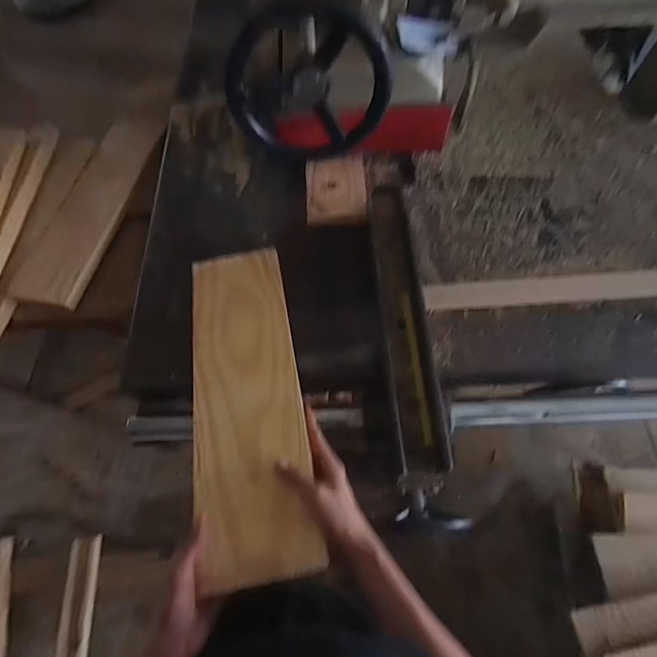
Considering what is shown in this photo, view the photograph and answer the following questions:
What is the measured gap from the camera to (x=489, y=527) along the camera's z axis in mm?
1308

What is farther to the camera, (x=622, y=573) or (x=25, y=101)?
(x=25, y=101)

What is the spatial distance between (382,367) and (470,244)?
28.9 cm

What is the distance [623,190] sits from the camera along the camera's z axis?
2.484ft

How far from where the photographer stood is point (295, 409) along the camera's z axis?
0.541 metres

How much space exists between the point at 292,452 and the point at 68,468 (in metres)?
1.321

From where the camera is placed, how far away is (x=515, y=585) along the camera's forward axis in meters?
1.218

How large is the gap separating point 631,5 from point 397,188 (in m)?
0.604

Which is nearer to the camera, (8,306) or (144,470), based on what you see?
(8,306)

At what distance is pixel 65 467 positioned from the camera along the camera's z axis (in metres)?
1.403

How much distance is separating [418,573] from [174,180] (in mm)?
1218

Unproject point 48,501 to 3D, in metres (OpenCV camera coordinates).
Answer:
(-1.011, 0.622, 1.389)

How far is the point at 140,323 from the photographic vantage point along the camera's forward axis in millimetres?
700

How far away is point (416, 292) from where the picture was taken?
0.645 metres

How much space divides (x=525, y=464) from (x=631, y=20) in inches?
47.58

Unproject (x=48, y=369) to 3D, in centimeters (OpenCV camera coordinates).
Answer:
(-96.4, 14.1, 131.7)

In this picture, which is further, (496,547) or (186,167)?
(496,547)

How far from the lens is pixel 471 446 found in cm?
140.8

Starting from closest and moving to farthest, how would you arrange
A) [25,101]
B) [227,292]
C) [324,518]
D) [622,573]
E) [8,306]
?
[324,518] → [227,292] → [8,306] → [622,573] → [25,101]

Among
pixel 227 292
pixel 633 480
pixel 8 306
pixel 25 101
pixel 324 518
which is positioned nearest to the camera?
pixel 324 518

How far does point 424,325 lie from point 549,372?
0.224 meters

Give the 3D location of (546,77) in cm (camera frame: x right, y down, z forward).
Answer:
(49.7, -57.5, 90.5)

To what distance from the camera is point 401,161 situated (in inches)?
31.46
